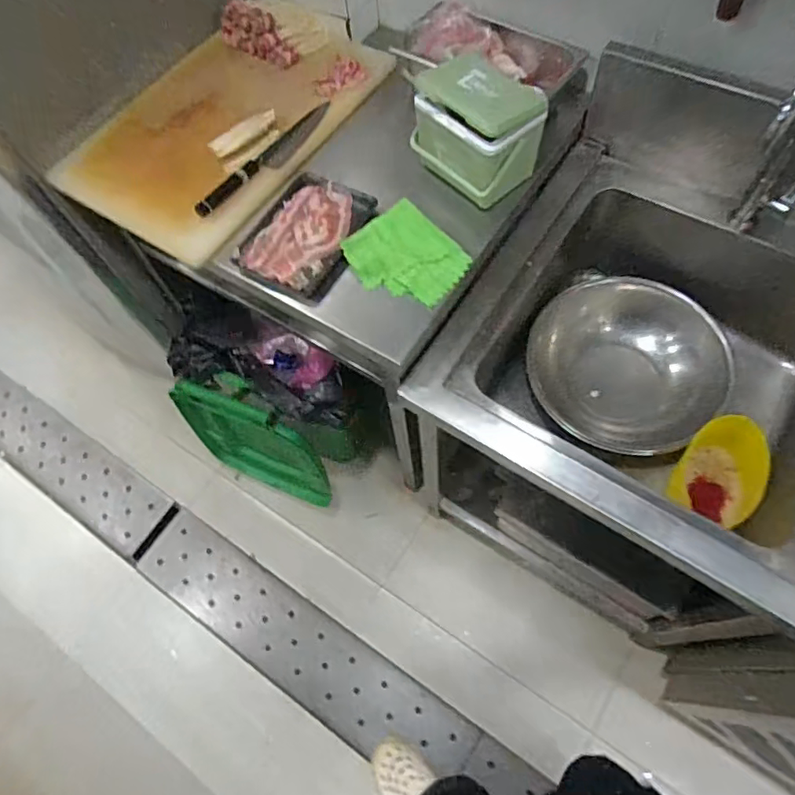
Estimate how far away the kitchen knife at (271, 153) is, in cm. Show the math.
Edge pixels: (196, 214), (328, 109)
True span across the view ≈ 29.7 cm
Span in pixels = √((328 − 196)² + (214 − 109)²) = 169 px
Focal length ≈ 560 px
Depth = focal length × true span ÷ span in pixels = 560 × 29.7 ÷ 169 = 98.4 cm
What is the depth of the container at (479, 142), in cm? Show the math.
Edge pixels: (479, 56), (479, 208)
True span across the view ≈ 24.1 cm
Span in pixels = 208 − 56 = 152 px
Depth = focal length × true span ÷ span in pixels = 560 × 24.1 ÷ 152 = 88.8 cm
